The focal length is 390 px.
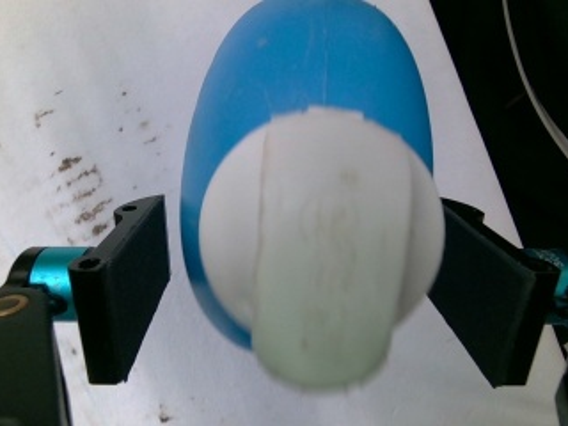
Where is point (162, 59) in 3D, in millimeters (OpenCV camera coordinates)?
(-74, -93, 229)

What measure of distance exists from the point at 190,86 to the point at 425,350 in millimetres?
224

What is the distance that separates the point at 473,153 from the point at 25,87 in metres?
0.28

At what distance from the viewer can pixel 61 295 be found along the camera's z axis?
3.07 inches

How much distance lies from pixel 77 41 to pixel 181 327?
191mm

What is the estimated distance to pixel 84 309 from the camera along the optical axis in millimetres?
75

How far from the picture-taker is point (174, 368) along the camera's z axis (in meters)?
0.25

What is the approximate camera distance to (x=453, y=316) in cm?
10.2

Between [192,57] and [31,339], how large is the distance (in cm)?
20.7

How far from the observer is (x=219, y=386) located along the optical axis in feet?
0.83

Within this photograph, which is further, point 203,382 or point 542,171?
point 542,171

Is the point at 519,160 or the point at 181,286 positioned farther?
the point at 519,160

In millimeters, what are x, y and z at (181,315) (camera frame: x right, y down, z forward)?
(-67, 67, 248)

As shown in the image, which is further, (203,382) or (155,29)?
(203,382)

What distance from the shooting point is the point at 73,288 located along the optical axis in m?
0.07

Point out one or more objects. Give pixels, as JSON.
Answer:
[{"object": "blue bottle", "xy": [309, 98]}]

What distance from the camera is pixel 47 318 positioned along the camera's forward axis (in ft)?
0.21

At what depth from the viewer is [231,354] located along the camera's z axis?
0.824ft
